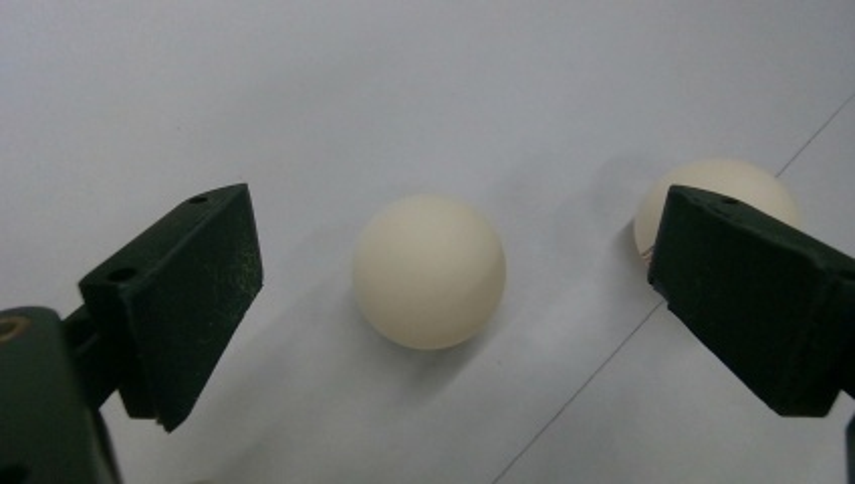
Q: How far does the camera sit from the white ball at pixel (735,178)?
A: about 11.3 cm
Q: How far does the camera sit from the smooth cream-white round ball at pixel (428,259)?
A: about 9.8 cm
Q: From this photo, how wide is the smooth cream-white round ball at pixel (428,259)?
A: about 3.7 cm
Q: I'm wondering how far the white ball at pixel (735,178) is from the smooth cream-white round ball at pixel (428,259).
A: about 8.4 cm
